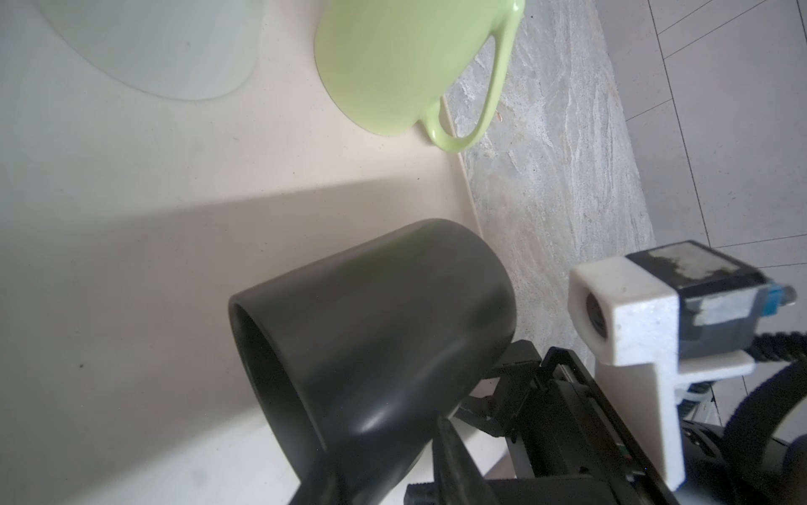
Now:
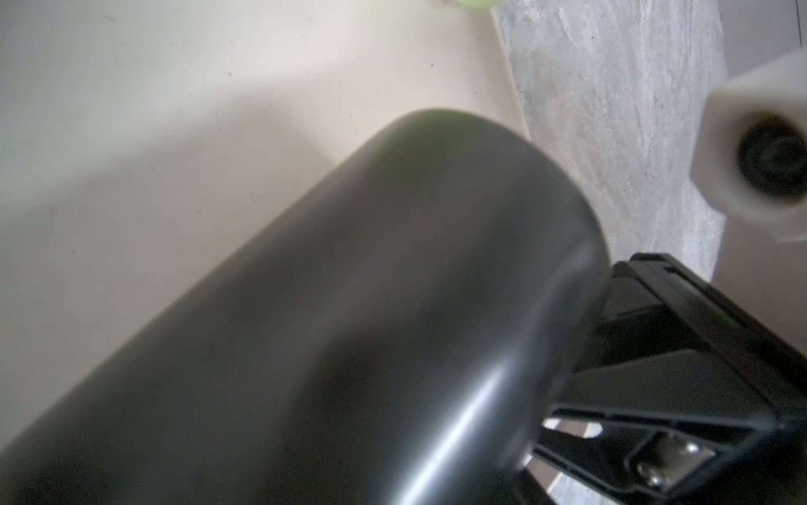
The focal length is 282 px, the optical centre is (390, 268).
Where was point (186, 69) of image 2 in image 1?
[271, 169]
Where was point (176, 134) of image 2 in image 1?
[258, 204]
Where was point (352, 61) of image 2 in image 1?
[367, 172]
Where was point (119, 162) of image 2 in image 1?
[224, 215]
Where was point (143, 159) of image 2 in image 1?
[237, 216]
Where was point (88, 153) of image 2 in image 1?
[209, 209]
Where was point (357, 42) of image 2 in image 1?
[371, 162]
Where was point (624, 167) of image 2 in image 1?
[559, 260]
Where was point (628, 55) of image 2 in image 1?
[562, 183]
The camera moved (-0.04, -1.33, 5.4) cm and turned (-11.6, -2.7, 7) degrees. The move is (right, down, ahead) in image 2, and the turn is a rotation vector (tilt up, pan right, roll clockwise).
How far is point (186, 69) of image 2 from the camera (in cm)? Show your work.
Match in image 1: (271, 169)
Lens distortion: small, but non-square pixels can throw off triangulation
Depth by eye ~ 8.9 cm
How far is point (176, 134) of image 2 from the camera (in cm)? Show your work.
Match in image 1: (258, 204)
Lens distortion: small
Without the rotation = (258, 204) rotated by (11.6, 2.7, -7) degrees = (256, 160)
Parallax in x = 256 - 176 = 80 px
Pixels from centre = 256 - 390 = -134 px
Depth = (focal length * move right - pixels from centre * move ahead) / parallax = (282 * (-0.04) - (-134) * 5.4) / 80 = (-11.28 - (-723.6)) / 80 = 712.32 / 80 = 8.9 cm
